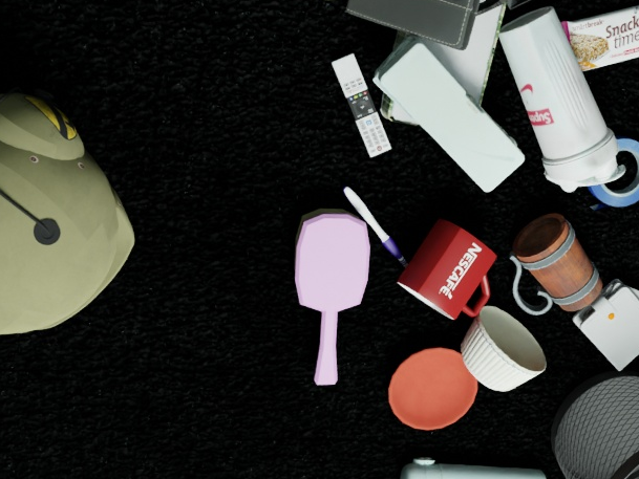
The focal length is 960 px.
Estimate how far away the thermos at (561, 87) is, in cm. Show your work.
Opposite edges: (531, 11), (590, 185)
True size across the view ~ 22.4 cm
Apparent size = sqrt((590 - 531)**2 + (185 - 11)**2) = 184 px
Depth = focal length * true size / apparent size = 960 * 22.4 / 184 = 116.9 cm
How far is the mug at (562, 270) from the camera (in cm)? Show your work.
Opposite edges: (547, 214), (547, 312)
True size across the view ~ 12.9 cm
Apparent size = 312 - 214 = 98 px
Depth = focal length * true size / apparent size = 960 * 12.9 / 98 = 126.4 cm
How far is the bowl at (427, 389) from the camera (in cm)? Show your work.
Opposite edges: (388, 389), (478, 389)
True size across the view ~ 12.2 cm
Apparent size = 478 - 388 = 90 px
Depth = focal length * true size / apparent size = 960 * 12.2 / 90 = 130.1 cm
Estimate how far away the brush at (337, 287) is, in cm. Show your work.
Opposite edges: (332, 209), (332, 385)
True size across the view ~ 22.1 cm
Apparent size = 385 - 209 = 176 px
Depth = focal length * true size / apparent size = 960 * 22.1 / 176 = 120.5 cm
